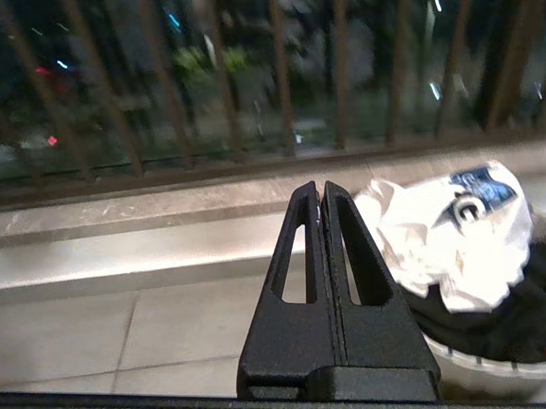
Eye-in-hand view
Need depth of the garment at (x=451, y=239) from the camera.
around 55.2 centimetres
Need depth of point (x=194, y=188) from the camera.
around 92.8 centimetres
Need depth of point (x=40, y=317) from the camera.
around 100.3 centimetres
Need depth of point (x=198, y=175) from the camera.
around 92.0 centimetres
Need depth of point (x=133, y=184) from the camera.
around 91.9 centimetres
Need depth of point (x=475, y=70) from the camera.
around 85.2 centimetres
